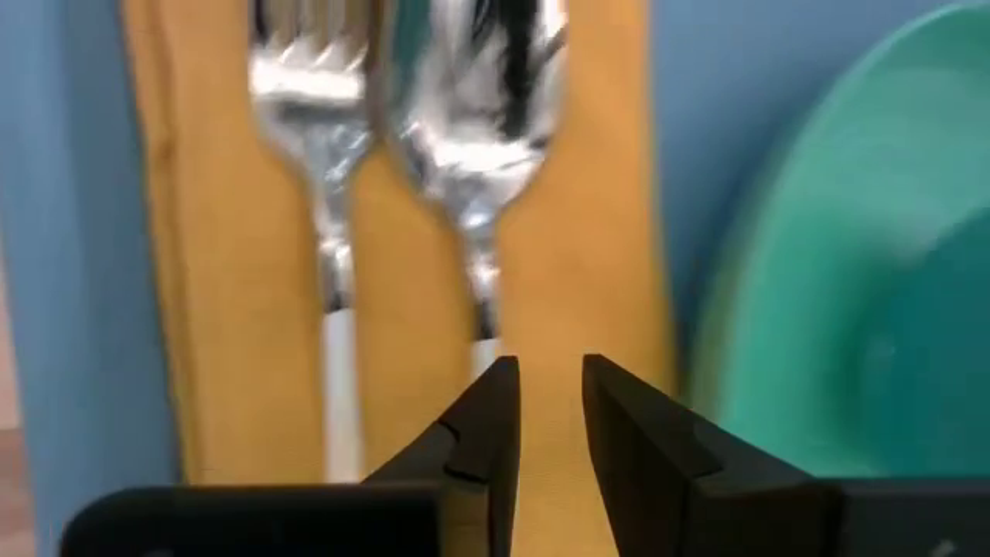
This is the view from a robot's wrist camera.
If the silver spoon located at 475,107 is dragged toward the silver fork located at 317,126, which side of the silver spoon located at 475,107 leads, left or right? left
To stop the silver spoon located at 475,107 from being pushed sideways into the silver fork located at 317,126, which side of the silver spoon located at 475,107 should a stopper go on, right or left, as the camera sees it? left
